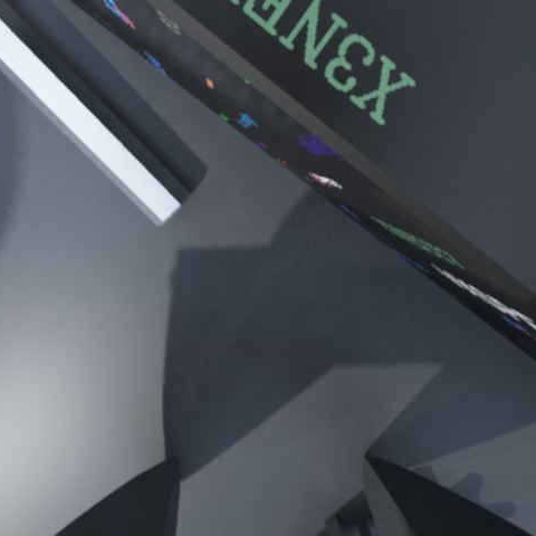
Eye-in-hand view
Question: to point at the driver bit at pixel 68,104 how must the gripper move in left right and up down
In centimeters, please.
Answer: 4cm to the left / 8cm up

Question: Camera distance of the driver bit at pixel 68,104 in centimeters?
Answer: 8cm

